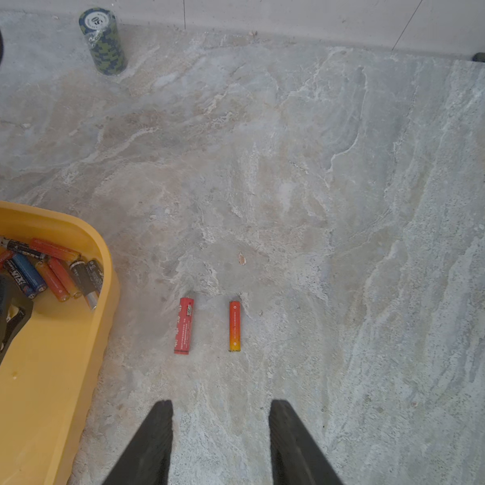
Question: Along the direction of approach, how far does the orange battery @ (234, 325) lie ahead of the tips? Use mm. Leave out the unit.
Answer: 141

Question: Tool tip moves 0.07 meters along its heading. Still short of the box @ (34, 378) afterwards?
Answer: Yes.

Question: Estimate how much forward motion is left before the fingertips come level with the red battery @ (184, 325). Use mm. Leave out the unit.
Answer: 136

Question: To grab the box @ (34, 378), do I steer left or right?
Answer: left

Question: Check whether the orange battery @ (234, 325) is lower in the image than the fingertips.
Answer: No.

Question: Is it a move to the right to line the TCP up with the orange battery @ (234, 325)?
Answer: Yes.

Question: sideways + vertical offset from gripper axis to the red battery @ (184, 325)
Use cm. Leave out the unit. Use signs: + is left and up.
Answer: [3.4, -7.7]

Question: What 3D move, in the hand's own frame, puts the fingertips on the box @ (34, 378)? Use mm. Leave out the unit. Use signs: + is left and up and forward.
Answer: [166, -109, 108]

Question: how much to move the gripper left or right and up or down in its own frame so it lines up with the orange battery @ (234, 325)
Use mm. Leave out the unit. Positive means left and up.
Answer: [-12, -81]

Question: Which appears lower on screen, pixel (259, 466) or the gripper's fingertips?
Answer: Pixel (259, 466).

